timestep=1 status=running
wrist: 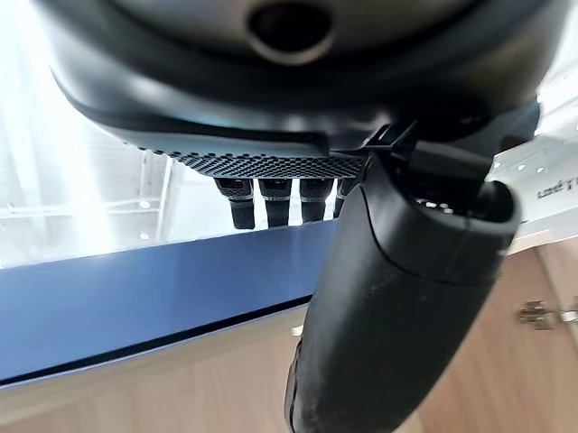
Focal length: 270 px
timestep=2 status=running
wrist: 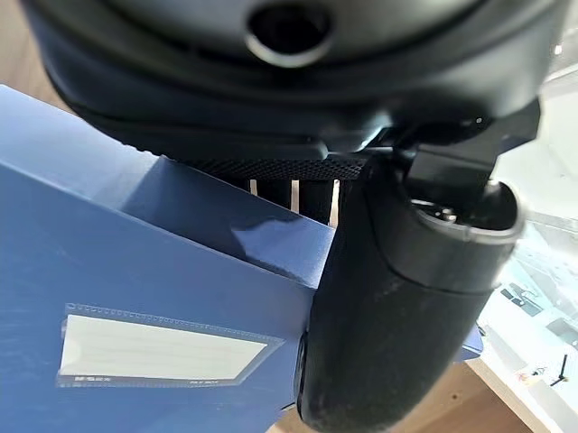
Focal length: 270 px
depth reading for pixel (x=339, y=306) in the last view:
7 cm
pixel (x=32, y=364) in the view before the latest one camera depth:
8 cm
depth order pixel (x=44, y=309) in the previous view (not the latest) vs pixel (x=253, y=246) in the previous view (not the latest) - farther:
Pixel (x=253, y=246) in the previous view (not the latest)
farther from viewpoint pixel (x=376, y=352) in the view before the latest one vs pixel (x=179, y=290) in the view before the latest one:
Pixel (x=179, y=290) in the view before the latest one
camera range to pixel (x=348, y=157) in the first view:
7 cm
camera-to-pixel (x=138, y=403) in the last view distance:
12 cm
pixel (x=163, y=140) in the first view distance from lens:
6 cm
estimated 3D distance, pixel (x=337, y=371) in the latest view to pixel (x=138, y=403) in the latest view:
10 cm
